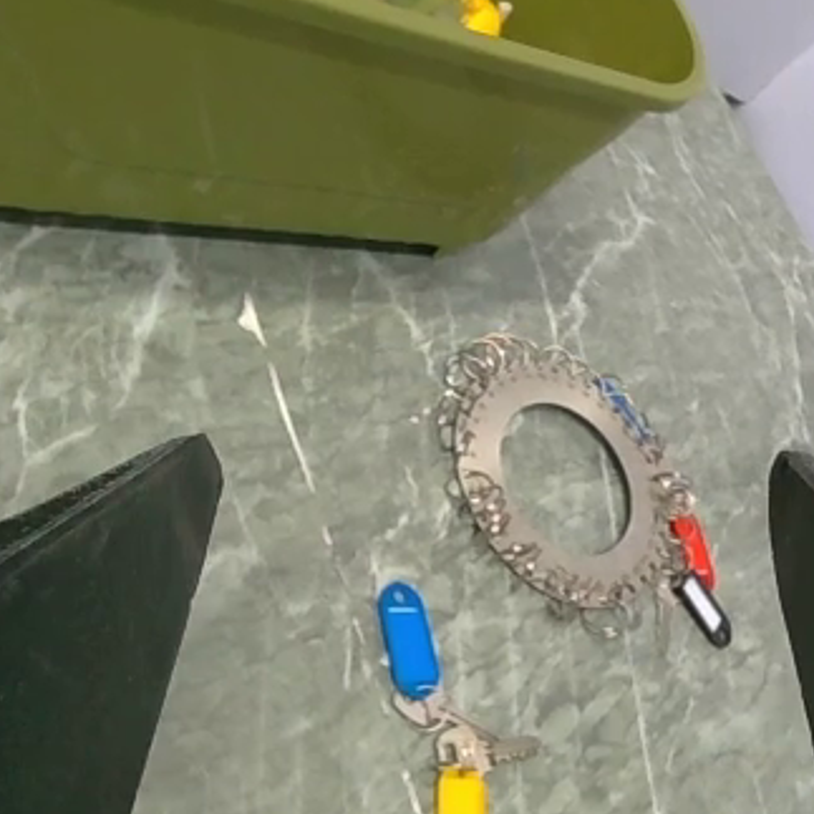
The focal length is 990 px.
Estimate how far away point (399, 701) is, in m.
0.39
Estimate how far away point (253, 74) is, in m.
0.34
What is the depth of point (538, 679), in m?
0.44
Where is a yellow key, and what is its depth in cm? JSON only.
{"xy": [464, 802], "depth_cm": 38.0}
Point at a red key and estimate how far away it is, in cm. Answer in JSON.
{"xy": [684, 525], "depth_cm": 55.8}
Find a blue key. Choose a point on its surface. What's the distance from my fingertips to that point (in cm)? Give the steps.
Where the fingertips would meet: at (486, 466), depth ≈ 14.9 cm
Blue key: at (414, 659), depth ≈ 40.0 cm
Ahead = object depth - fingertip depth = 40.0 - 14.9 = 25.1 cm
Right of the fingertips ≈ -3.9 cm
Down from the fingertips ≈ 10.8 cm
Distance = √(ahead² + right² + down²) = √(25.1² + (-3.9)² + 10.8²) = 27.6 cm
